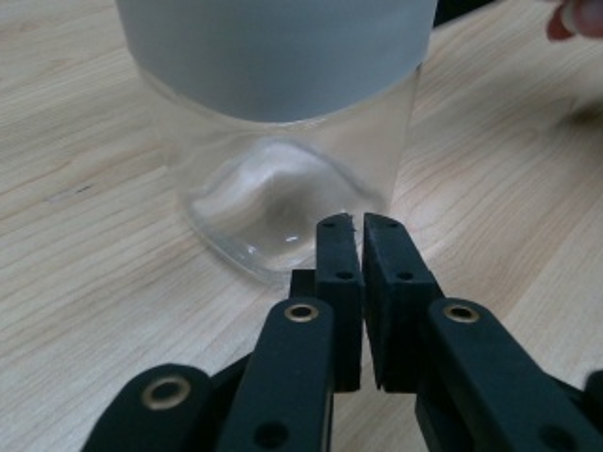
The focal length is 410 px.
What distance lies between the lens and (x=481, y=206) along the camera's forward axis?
231 millimetres

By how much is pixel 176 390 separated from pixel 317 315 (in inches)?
1.03

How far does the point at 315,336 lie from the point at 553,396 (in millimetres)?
35

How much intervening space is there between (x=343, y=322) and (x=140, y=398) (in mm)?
40

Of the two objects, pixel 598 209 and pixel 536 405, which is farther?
pixel 598 209

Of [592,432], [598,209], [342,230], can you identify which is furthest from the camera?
[598,209]

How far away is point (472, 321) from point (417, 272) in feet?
0.052

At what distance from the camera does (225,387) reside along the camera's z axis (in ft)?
0.216

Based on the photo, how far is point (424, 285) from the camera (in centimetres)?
7.9

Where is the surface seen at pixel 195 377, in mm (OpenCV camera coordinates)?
(-16, 23, 61)

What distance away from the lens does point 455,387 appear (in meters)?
0.061

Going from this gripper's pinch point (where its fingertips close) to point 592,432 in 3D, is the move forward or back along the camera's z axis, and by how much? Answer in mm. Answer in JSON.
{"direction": "back", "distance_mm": 61}

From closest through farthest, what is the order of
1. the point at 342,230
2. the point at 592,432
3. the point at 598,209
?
the point at 592,432 → the point at 342,230 → the point at 598,209

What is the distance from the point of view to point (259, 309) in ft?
0.660

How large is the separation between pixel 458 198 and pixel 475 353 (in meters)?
0.188

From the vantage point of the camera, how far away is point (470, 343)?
0.064 meters

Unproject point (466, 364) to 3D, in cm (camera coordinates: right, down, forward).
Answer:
(2.4, 2.0, 5.9)

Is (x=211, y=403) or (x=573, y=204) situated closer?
(x=211, y=403)

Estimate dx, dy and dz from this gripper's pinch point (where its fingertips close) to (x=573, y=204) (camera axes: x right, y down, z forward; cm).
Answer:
(15.1, -0.8, 12.5)

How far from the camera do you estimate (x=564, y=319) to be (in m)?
0.185

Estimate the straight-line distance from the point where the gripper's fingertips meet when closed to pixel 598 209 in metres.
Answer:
0.205

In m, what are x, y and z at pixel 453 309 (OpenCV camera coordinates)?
(0.028, 0.015, 0.074)

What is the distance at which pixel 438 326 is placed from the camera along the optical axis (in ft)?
0.226

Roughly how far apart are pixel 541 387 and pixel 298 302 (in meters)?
0.041

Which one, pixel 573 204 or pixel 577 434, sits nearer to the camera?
pixel 577 434

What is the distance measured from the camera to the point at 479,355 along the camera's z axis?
0.061 metres

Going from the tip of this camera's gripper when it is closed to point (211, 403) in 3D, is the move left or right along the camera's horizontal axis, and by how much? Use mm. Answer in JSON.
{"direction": "left", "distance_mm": 22}
